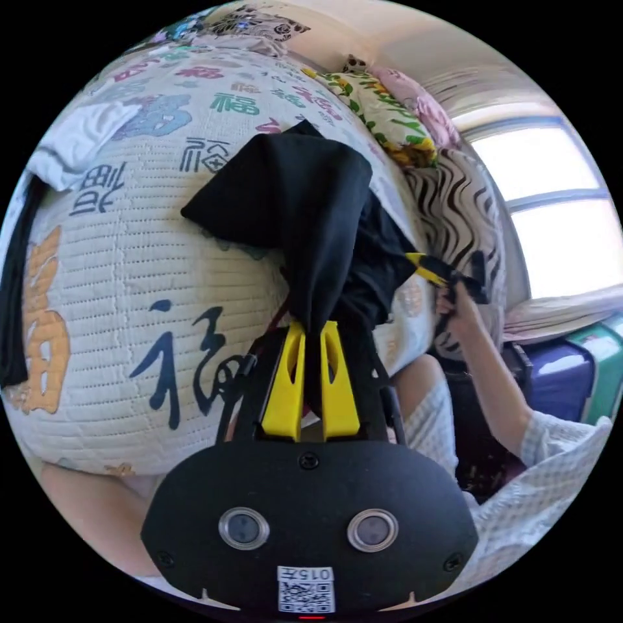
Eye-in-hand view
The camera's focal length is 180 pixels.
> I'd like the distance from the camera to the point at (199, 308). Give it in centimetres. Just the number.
18
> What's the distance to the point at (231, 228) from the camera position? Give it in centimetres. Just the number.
18
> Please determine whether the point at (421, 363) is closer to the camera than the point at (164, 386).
Nope
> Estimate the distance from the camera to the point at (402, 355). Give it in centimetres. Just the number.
47
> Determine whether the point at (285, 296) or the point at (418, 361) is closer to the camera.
point at (285, 296)
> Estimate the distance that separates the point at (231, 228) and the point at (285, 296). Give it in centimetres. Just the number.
12
